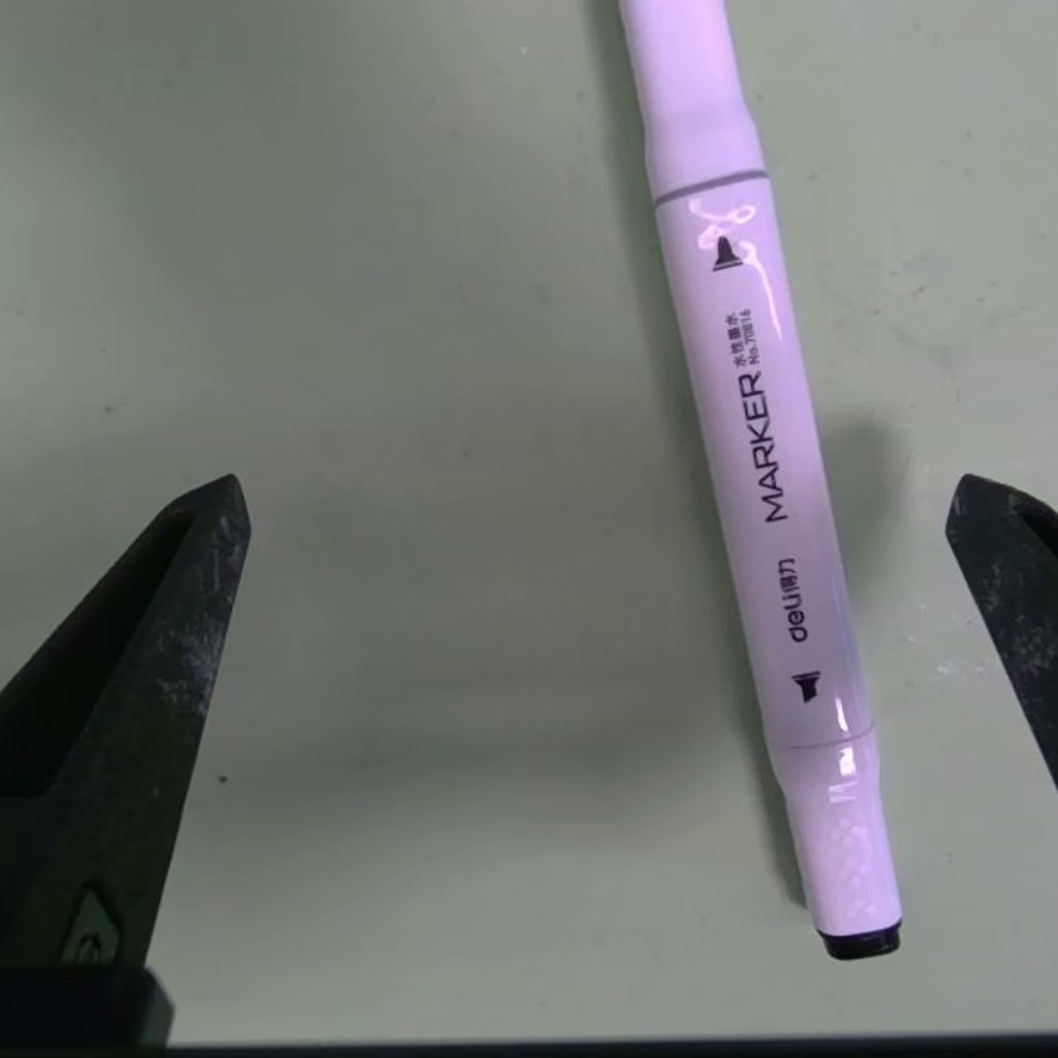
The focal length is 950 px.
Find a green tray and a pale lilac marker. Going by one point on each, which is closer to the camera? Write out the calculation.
Green tray: at (175, 296), depth ≈ 15.1 cm
Pale lilac marker: at (764, 440), depth ≈ 13.1 cm
Depths: 13.1 < 15.1
Closer to the camera: pale lilac marker
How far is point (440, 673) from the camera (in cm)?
15.7
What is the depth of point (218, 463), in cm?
15.5
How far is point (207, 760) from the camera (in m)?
0.163
